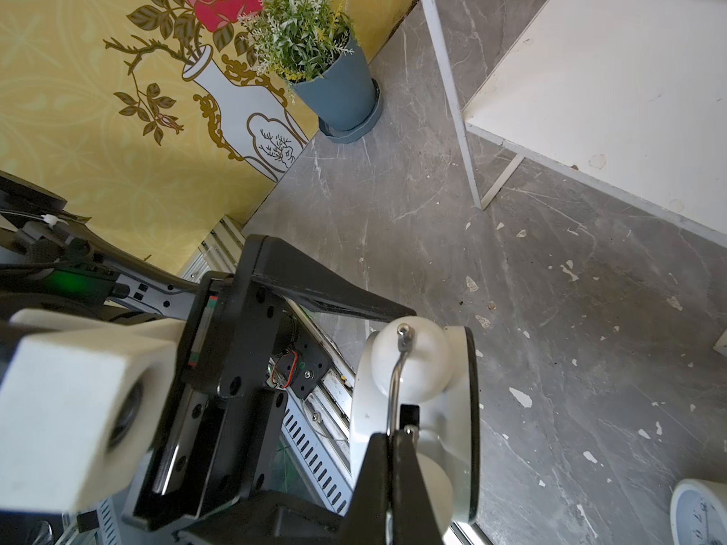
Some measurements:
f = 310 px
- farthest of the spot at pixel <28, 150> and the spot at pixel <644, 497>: The spot at pixel <28, 150>
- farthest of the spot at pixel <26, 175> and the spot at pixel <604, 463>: The spot at pixel <26, 175>
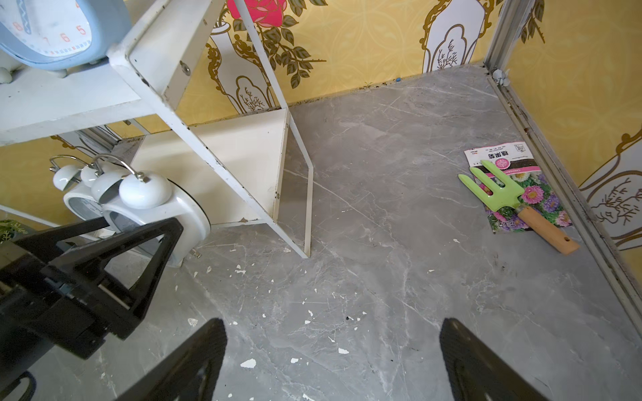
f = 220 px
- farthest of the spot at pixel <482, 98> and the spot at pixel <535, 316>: The spot at pixel <482, 98>
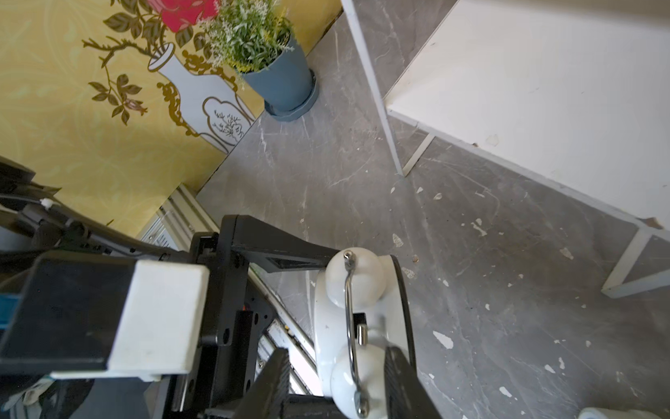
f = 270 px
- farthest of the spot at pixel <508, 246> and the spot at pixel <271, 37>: The spot at pixel <271, 37>
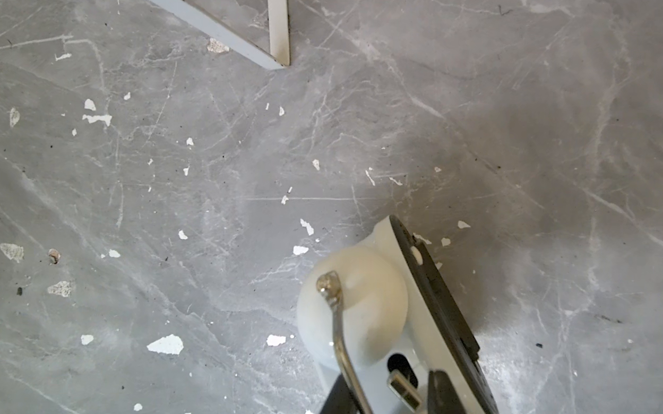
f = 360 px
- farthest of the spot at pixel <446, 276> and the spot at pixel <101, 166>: The spot at pixel <101, 166>
